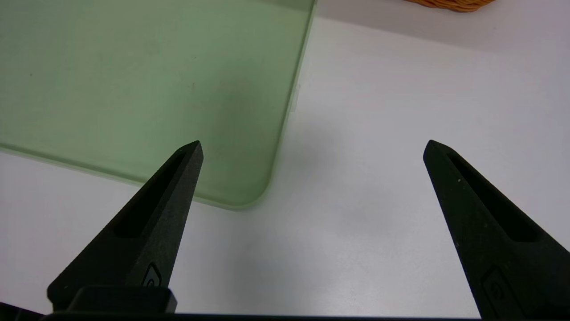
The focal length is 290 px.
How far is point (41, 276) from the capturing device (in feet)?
0.93

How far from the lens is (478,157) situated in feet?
0.95

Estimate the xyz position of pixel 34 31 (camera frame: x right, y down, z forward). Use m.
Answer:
(-0.288, -0.149, 0.326)

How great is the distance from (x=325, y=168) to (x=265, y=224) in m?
0.08

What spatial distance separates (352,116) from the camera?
0.984 ft

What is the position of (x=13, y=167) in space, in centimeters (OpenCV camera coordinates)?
(-28.8, 0.6, 30.1)

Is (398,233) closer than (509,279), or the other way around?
(509,279)

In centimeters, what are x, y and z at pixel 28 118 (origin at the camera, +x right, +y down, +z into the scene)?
(-27.9, -4.7, 30.8)

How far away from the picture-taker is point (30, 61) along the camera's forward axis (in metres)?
0.32

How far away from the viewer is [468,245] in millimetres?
87

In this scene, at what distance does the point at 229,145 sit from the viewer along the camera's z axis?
0.30 m

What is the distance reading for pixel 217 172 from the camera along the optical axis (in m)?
0.29

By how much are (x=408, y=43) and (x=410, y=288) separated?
0.25 metres

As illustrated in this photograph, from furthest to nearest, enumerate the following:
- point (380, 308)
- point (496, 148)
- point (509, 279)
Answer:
point (496, 148), point (380, 308), point (509, 279)

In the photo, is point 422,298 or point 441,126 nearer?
point 422,298

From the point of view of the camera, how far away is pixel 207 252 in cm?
28.1

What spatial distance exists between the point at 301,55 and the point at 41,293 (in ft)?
1.16

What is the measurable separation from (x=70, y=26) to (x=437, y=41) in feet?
1.35

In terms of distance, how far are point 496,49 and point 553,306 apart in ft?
1.10

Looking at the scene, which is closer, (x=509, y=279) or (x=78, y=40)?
(x=509, y=279)

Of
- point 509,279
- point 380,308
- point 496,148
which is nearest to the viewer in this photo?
point 509,279

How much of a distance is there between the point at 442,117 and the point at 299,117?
14.8 cm

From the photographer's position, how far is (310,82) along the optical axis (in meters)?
0.31
